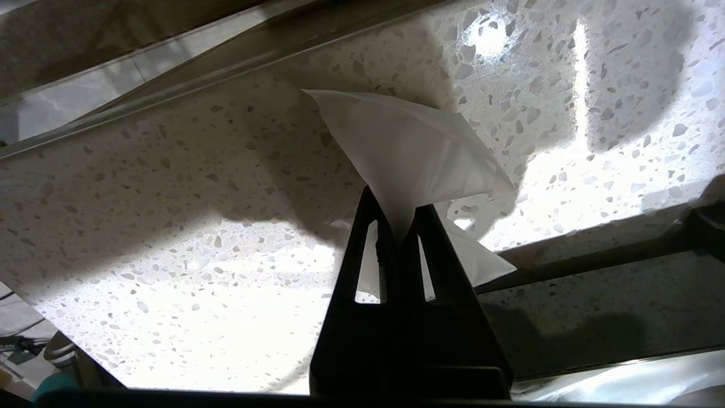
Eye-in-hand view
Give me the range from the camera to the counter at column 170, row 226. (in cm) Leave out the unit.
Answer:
14.1
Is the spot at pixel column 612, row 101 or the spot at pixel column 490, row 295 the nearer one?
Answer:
spot at pixel column 612, row 101
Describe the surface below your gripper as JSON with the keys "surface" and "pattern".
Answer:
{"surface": "countertop", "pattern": "speckled"}
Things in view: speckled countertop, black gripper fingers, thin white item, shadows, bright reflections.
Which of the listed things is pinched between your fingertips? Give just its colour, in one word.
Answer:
White
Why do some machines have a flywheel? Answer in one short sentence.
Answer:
A flywheel stores rotational energy and helps keep the machine's speed steady.
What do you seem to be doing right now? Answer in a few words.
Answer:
Gripping a thin white item
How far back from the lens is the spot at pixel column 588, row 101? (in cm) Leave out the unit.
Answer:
12.1
